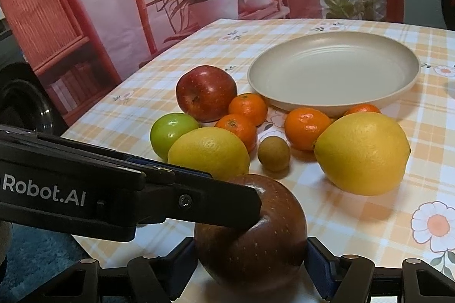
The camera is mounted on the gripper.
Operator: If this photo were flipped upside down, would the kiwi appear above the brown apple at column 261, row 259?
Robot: no
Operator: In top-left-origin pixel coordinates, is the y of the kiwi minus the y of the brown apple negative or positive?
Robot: negative
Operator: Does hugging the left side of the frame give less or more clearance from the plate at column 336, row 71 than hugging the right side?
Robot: more
